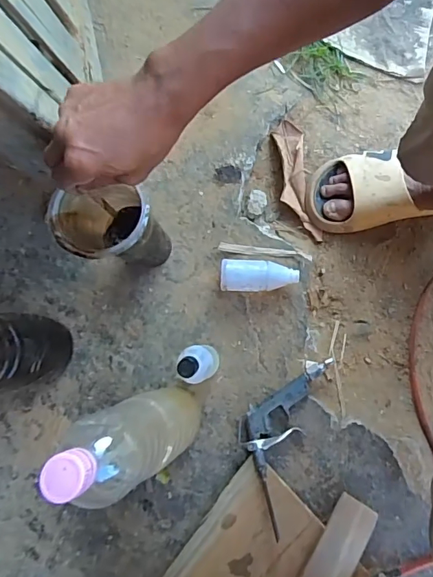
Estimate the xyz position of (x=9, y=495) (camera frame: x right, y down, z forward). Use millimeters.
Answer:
(-232, 234, 639)

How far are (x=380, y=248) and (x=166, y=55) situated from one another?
0.439 meters

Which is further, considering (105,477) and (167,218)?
(167,218)

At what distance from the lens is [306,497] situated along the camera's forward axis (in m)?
0.576

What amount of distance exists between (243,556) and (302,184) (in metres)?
0.476

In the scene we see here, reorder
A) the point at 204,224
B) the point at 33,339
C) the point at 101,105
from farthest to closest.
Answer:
the point at 204,224, the point at 33,339, the point at 101,105

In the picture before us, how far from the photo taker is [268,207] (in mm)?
661

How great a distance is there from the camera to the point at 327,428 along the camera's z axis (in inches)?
22.92

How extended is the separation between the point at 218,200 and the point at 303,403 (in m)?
0.293

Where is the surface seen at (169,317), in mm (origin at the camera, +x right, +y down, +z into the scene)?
(-52, 29, 630)

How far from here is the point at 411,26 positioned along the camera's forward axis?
70.6 cm

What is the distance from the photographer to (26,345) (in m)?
0.554

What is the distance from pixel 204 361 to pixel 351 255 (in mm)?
272

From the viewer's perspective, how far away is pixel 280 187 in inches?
26.51

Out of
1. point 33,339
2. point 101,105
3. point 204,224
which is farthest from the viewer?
point 204,224

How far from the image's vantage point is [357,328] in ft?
2.072

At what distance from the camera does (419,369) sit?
62.5cm

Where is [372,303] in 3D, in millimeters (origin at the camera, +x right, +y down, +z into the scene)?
(233, 17, 641)

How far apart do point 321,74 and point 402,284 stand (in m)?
0.363

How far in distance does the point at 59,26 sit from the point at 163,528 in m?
0.593

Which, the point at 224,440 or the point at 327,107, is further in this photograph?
the point at 327,107

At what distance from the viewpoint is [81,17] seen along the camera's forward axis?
57.1 centimetres

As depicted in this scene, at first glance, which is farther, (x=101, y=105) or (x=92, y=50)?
(x=92, y=50)
